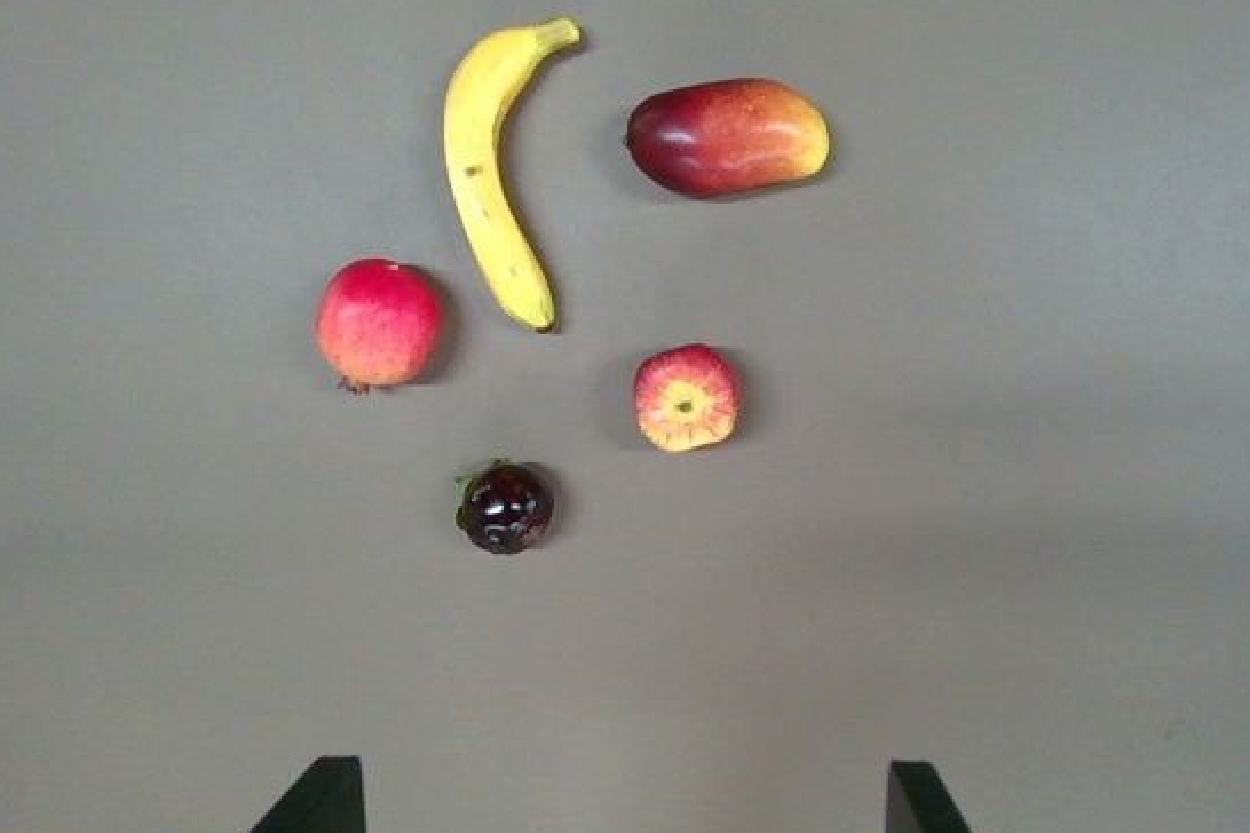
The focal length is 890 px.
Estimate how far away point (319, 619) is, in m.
0.647
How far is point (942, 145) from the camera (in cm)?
56.5
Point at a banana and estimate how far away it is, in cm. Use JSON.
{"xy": [497, 67], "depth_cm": 53.6}
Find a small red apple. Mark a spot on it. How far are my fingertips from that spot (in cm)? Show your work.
Where the fingertips would meet: at (624, 807), depth: about 16.4 cm
Small red apple: at (685, 387), depth: about 54.0 cm
Forward = object depth - fingertip depth = 54.0 - 16.4 = 37.6 cm
Right of the fingertips: about 1.4 cm
Down from the fingertips: about -11.3 cm
Distance = sqrt(forward^2 + right^2 + down^2) = sqrt(37.6^2 + 1.4^2 + (-11.3)^2) = 39.3 cm
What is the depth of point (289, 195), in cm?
58.6
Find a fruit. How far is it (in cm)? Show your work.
Pixel: (706, 140)
Opposite edges: (633, 155), (824, 117)
Size in the image = sqrt((824 - 633)^2 + (155 - 117)^2) = 195 px
Actual size: about 11.7 cm
Depth = focal length * actual size / size in the image = 890 * 11.7 / 195 = 53.4 cm
